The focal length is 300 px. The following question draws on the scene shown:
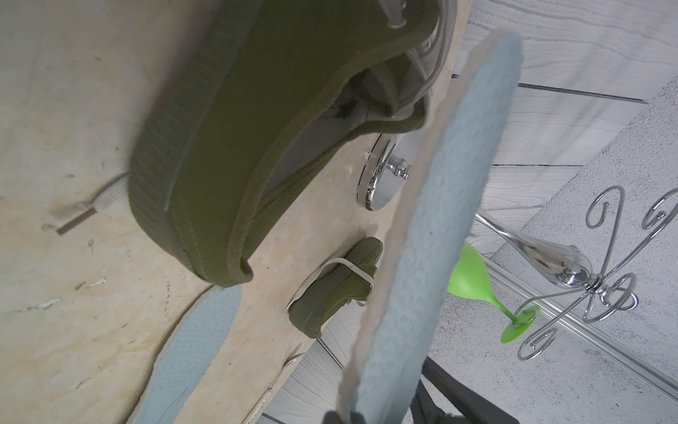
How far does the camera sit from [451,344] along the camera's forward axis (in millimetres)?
922

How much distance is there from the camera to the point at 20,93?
0.340 feet

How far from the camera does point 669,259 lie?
0.739 meters

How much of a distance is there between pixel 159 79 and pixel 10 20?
0.050 m

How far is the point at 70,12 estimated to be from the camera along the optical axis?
0.349 feet

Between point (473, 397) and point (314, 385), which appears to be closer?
point (473, 397)

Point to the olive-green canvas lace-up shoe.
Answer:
(227, 123)

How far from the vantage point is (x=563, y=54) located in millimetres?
475

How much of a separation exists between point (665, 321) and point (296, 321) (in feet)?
3.017

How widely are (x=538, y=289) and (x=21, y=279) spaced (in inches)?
41.22

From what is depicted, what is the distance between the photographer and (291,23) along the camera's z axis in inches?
4.98

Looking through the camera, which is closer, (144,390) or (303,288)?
(144,390)

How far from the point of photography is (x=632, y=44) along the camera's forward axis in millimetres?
528

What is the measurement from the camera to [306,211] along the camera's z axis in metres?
0.356

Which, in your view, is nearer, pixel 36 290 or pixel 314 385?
pixel 36 290

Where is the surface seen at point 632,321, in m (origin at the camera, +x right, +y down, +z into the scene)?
(0.746, 0.261, 0.771)

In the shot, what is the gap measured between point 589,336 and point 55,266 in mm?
1077

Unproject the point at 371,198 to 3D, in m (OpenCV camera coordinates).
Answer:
(0.049, -0.016, 0.455)
